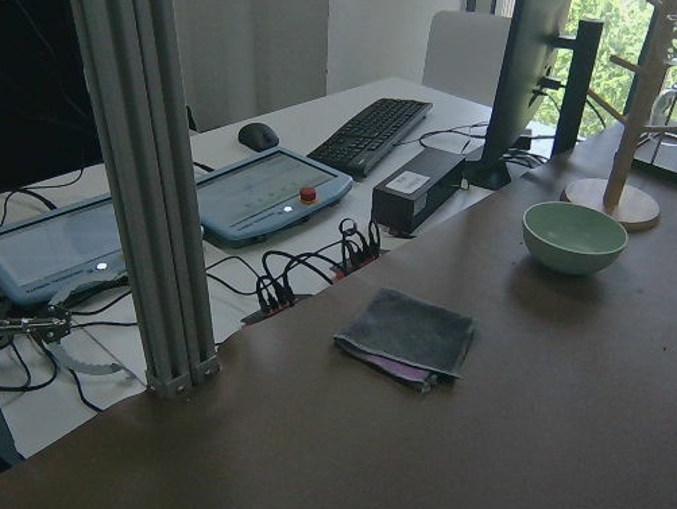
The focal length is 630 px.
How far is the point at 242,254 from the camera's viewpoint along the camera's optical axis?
1.065m

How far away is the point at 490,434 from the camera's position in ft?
2.113

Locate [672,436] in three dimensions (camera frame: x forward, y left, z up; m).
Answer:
(0.653, -0.354, -0.193)

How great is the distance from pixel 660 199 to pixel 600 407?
2.129 ft

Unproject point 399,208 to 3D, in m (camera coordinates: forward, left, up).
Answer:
(1.115, -0.109, 0.081)

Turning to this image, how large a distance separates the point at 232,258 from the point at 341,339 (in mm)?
365

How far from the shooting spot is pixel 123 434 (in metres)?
0.617

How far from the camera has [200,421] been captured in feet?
2.088

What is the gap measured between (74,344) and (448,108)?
122.0cm

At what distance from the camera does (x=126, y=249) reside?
21.51 inches

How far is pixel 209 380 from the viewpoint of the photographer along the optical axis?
0.687 metres

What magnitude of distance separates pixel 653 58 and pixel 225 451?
757 mm

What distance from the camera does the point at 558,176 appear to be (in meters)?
1.209

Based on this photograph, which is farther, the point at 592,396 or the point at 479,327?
the point at 479,327

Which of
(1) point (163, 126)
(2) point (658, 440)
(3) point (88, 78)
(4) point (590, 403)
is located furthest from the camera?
(4) point (590, 403)

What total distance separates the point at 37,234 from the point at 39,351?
252 mm

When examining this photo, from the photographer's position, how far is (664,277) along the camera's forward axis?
0.940 m

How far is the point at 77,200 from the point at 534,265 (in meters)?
0.812

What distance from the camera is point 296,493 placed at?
56.6 centimetres

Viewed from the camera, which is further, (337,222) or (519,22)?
(337,222)

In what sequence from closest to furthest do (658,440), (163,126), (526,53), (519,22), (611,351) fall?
1. (163,126)
2. (658,440)
3. (611,351)
4. (519,22)
5. (526,53)

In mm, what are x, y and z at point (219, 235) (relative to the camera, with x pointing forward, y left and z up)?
(1072, 203, 32)

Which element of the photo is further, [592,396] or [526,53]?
[526,53]
